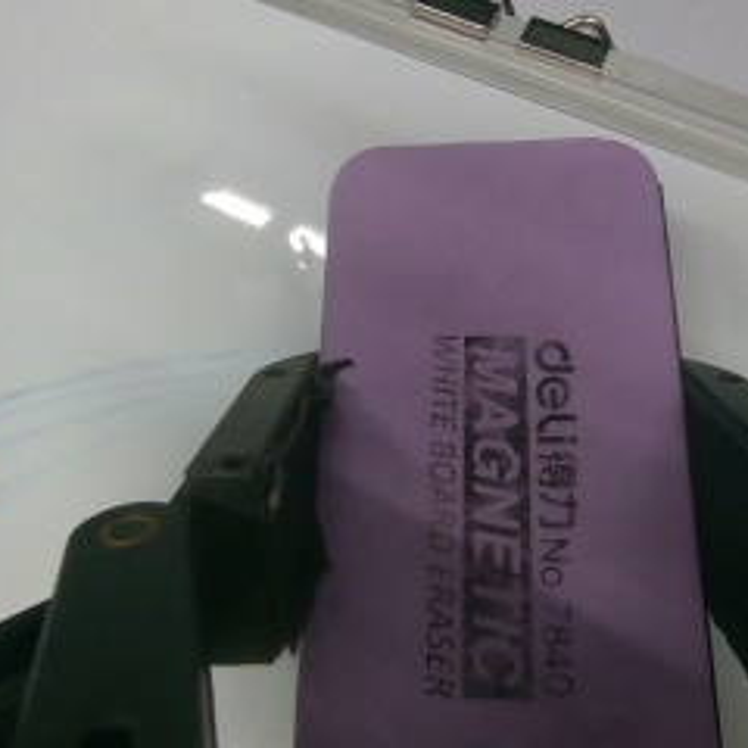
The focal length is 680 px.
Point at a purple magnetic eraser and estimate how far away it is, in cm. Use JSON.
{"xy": [506, 631], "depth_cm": 7.8}
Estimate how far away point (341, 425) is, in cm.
8.7
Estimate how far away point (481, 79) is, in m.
0.142
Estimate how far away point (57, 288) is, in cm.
13.2
